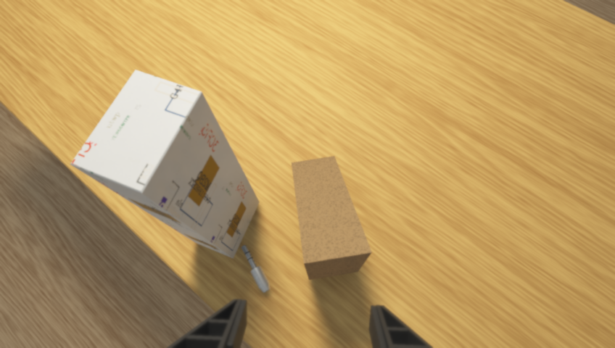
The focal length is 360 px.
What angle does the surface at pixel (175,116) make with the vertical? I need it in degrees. 90°
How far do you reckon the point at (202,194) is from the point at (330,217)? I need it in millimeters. 122 millimetres
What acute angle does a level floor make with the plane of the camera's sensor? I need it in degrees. 22°
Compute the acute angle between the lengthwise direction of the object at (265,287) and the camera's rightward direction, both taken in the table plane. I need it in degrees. 60°
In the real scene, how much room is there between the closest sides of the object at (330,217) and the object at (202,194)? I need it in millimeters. 45 millimetres
